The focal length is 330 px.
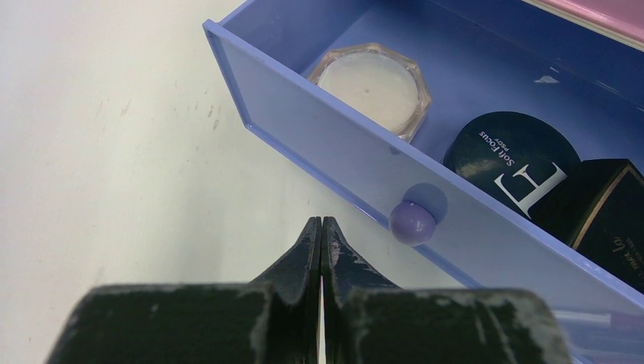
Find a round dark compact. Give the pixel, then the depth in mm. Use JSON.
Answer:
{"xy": [511, 155], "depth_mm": 168}

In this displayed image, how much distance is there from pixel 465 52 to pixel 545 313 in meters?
0.247

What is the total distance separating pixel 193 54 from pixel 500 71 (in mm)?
281

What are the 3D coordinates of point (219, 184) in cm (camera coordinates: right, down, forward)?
(-9.0, 0.1, 27.3)

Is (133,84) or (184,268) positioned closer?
(184,268)

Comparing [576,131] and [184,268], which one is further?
[184,268]

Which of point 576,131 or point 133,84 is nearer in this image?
point 576,131

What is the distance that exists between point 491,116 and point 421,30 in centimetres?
10.4

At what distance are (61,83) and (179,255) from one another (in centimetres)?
22.0

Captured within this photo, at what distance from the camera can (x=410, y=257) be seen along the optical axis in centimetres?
25.0

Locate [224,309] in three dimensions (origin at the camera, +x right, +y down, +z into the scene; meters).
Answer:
(-0.010, 0.013, 0.032)

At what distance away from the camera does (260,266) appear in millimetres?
246

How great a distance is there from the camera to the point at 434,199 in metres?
0.136

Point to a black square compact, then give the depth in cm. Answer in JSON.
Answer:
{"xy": [608, 216], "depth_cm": 13.1}

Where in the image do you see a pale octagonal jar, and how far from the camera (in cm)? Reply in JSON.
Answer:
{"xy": [374, 85], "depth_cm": 18.6}

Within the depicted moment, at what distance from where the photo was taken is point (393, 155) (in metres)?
0.132

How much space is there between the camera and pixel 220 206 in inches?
10.42

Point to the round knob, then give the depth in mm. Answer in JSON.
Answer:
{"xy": [412, 221], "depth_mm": 145}

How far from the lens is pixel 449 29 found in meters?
0.247

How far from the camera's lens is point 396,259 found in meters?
0.249

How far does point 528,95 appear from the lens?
225 millimetres
